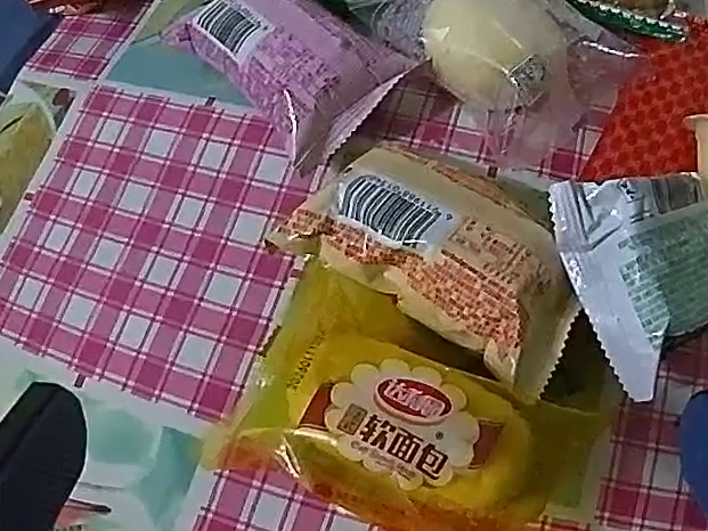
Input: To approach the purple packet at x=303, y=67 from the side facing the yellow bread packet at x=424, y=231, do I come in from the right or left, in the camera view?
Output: right
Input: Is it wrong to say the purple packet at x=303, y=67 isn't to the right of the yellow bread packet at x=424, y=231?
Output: no
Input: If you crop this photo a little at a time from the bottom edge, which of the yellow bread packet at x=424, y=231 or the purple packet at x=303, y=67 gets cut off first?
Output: the yellow bread packet
